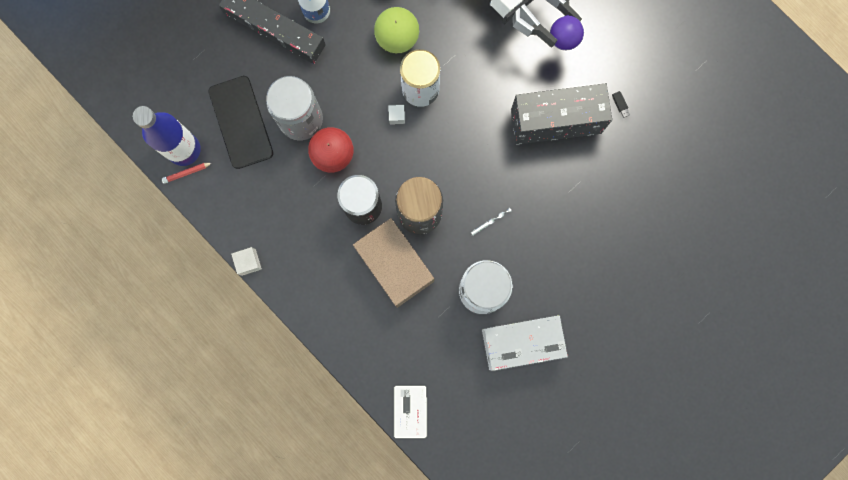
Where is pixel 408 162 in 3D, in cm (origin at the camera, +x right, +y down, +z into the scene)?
(-2.7, -13.5, 160.6)

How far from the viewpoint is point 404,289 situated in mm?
1507

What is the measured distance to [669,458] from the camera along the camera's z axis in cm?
154.3

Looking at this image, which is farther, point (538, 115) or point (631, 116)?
point (631, 116)

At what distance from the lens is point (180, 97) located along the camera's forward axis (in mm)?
1622

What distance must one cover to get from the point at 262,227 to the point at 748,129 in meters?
0.86

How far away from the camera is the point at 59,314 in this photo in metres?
2.22

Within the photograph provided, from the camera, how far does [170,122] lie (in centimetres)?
145.4

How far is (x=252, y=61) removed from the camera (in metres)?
1.63

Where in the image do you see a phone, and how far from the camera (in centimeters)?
(240, 122), 160.7 centimeters

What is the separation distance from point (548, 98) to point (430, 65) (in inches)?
7.97

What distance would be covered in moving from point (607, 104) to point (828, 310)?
1.712 ft

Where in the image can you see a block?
(396, 114)

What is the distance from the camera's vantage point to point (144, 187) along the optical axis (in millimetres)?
2259

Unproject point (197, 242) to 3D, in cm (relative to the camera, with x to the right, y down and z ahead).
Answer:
(-55.2, 0.6, 224.2)

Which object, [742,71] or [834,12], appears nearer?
[742,71]

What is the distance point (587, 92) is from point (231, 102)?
61.5 centimetres

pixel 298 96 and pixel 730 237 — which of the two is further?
pixel 730 237

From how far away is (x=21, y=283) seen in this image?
2.23m
